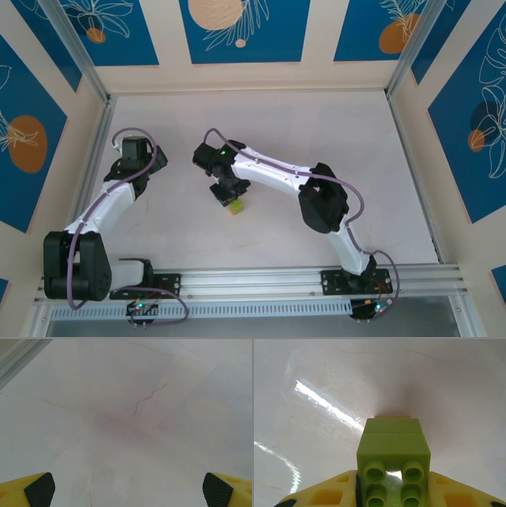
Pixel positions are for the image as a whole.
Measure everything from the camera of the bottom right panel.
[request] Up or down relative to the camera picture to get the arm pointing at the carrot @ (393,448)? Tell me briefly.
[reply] Up, in its own frame.
